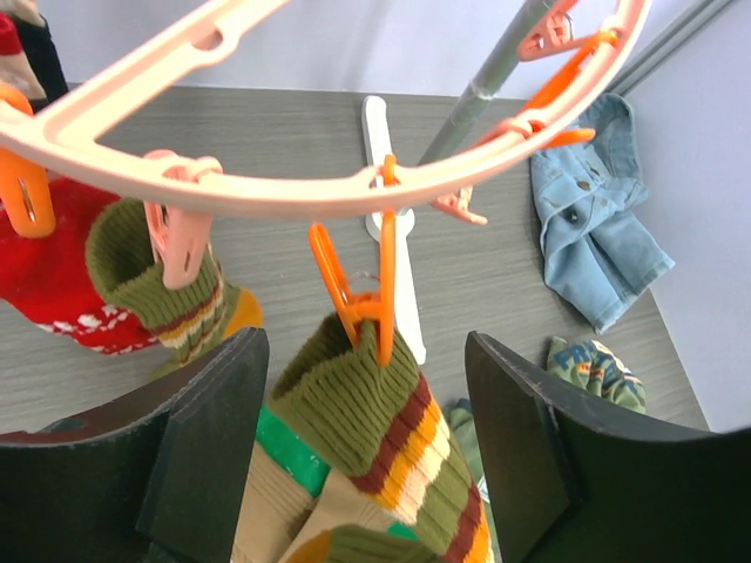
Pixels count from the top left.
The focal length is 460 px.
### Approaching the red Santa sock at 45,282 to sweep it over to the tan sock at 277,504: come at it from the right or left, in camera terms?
Left.

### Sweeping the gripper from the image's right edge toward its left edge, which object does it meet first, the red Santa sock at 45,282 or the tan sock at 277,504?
The tan sock.

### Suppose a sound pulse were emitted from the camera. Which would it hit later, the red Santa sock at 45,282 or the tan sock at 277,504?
The tan sock.

